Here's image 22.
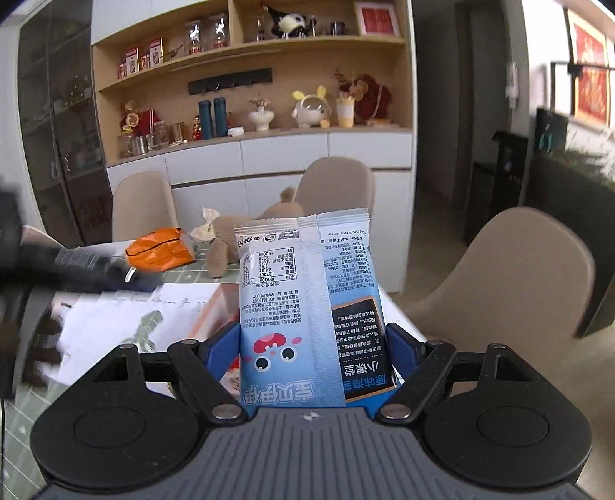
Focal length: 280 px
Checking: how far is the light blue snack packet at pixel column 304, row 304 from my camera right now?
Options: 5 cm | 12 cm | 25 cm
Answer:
12 cm
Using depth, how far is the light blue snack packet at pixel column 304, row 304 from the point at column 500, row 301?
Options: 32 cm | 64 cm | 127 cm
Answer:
64 cm
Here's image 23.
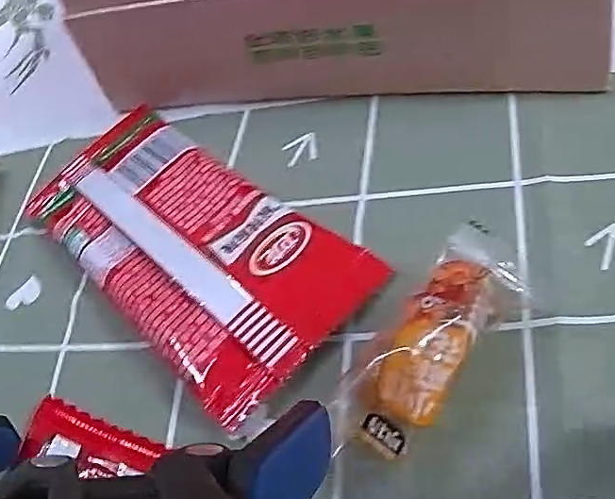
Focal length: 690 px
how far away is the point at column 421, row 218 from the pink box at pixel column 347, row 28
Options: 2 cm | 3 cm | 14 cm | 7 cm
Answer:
7 cm
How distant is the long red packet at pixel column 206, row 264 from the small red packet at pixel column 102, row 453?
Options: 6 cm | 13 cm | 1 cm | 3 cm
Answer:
6 cm
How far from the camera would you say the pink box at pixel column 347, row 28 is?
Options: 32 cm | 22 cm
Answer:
22 cm
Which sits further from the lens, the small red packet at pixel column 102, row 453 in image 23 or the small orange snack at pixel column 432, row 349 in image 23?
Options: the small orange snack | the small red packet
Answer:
the small red packet
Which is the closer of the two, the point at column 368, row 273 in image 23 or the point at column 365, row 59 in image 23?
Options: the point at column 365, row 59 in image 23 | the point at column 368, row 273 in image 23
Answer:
the point at column 368, row 273 in image 23
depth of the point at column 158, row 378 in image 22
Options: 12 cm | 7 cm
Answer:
7 cm
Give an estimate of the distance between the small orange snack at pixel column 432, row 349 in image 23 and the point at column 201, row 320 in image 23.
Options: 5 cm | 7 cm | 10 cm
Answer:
7 cm
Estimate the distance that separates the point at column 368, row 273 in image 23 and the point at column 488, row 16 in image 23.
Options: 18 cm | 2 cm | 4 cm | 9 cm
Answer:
9 cm
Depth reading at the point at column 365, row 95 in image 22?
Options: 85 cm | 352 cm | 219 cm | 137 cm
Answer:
137 cm
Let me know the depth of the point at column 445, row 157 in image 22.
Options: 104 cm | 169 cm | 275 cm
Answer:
275 cm
